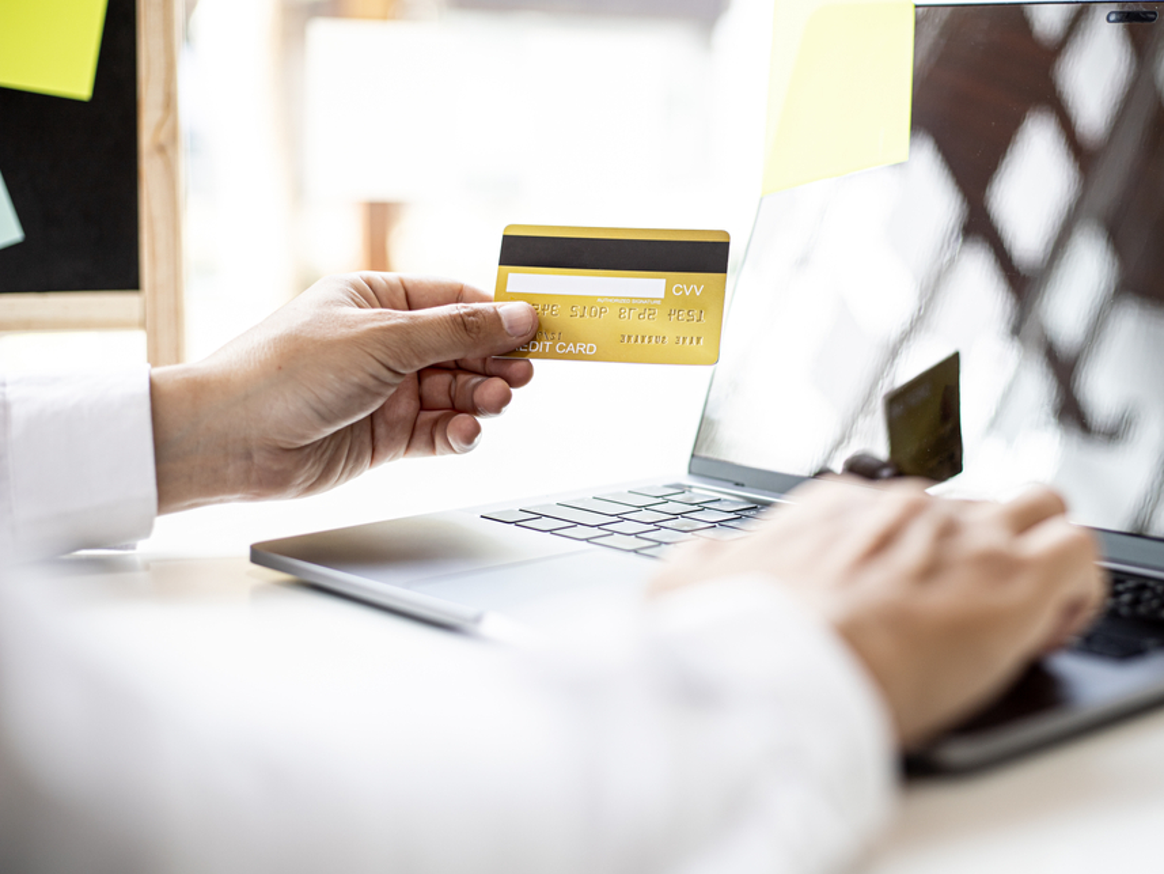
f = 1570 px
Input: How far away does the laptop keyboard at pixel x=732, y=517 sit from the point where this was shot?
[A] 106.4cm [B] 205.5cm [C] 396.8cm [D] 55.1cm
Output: [D] 55.1cm
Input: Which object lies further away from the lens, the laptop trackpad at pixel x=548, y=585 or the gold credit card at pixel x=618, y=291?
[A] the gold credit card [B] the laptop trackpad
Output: [A] the gold credit card
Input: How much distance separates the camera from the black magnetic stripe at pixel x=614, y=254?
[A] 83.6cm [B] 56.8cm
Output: [B] 56.8cm
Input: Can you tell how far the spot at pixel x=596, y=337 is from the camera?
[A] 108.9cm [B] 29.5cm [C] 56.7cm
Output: [C] 56.7cm
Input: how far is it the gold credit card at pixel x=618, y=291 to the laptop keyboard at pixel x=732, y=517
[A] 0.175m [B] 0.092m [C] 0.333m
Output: [B] 0.092m
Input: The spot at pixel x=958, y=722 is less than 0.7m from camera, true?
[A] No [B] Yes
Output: [B] Yes
